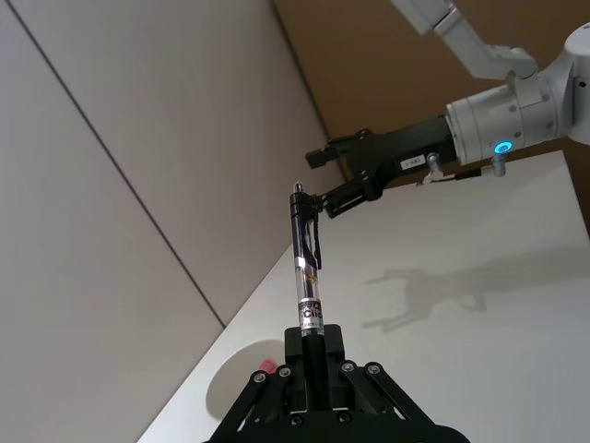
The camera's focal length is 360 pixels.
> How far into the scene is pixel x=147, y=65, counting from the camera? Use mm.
547 mm
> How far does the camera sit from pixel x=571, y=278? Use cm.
41.4 cm
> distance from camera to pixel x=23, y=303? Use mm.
384 mm
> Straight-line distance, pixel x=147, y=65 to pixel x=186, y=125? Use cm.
10.3 cm
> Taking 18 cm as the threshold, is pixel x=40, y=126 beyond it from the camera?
yes
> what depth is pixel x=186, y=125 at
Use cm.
59.3 cm
